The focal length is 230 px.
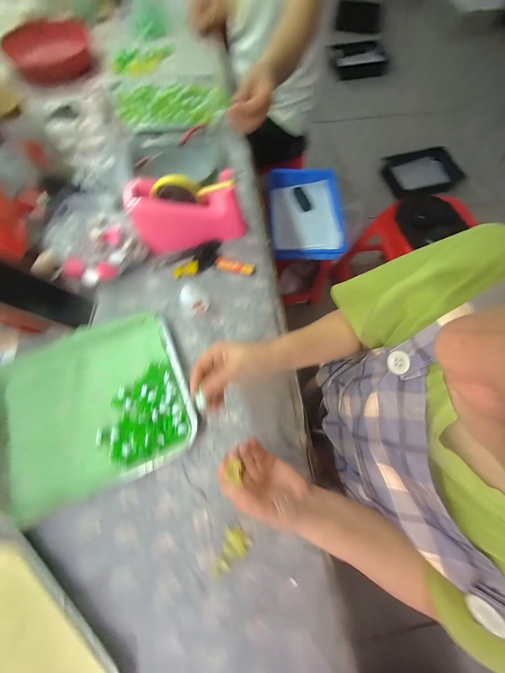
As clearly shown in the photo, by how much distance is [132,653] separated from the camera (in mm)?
284

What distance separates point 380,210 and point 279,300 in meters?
1.250

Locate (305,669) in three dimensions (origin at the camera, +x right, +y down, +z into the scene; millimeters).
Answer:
(65, 410, 280)

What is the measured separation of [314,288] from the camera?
44.38 inches

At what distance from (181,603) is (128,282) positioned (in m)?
0.488

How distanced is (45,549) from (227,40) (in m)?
1.292

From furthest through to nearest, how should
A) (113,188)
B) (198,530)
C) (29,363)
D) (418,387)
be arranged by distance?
(113,188) > (29,363) > (198,530) > (418,387)

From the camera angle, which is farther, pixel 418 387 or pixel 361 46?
pixel 361 46

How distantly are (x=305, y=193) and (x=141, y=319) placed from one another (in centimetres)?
77.1

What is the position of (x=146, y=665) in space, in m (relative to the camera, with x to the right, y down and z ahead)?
(-0.131, 0.404, 0.279)

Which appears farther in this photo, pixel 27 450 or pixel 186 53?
pixel 186 53

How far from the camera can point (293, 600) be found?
29.9cm

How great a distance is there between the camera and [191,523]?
0.327 meters

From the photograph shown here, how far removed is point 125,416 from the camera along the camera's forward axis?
35.8cm

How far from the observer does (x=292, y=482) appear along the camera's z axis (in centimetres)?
27.9

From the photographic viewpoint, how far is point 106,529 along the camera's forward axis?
1.039 feet

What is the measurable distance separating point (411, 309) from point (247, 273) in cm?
29.1

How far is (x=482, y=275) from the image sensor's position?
17.1 cm

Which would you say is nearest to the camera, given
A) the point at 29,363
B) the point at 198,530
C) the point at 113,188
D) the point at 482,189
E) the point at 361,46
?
the point at 198,530

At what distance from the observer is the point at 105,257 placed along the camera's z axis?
1.339ft

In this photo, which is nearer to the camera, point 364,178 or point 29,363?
point 29,363

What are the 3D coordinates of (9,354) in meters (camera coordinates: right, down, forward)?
(-0.410, 0.030, 0.383)

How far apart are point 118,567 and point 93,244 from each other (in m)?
0.499
